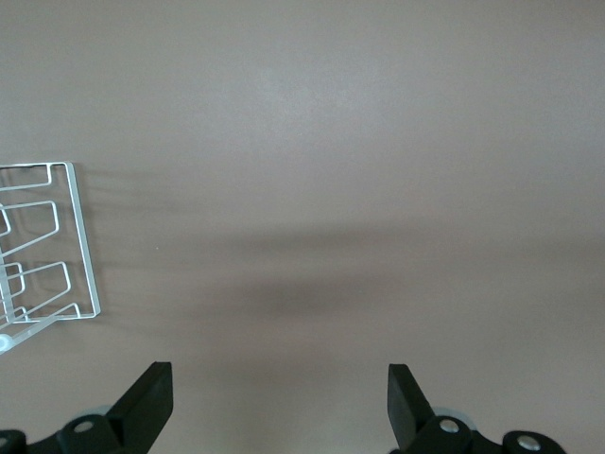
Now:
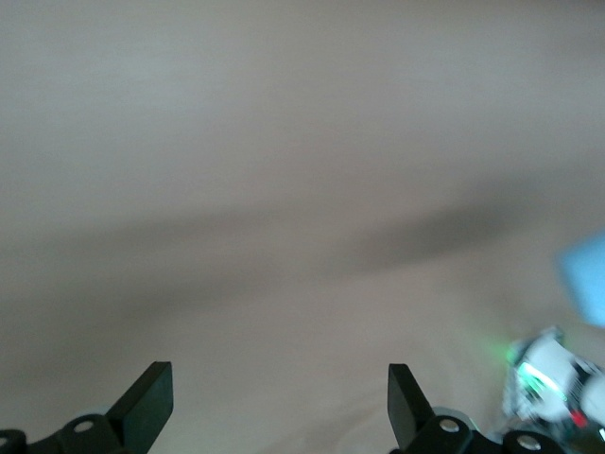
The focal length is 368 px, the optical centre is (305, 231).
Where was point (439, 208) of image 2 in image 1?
out of view
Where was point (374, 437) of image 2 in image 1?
out of view
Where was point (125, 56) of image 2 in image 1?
[337, 86]
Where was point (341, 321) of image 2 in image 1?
[536, 386]
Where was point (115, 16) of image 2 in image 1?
[333, 49]
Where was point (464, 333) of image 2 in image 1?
out of view
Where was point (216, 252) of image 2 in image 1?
[399, 284]
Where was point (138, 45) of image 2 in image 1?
[350, 75]
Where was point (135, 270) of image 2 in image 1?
[319, 293]
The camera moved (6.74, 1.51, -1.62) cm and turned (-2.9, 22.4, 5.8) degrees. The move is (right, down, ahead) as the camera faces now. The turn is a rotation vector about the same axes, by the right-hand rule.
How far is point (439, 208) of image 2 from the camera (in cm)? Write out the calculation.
In image 1: out of view, so can't triangulate
Depth by eye ≈ 71.7 cm
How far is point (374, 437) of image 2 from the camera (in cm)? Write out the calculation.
In image 1: out of view, so can't triangulate
Depth by eye ≈ 79.6 cm
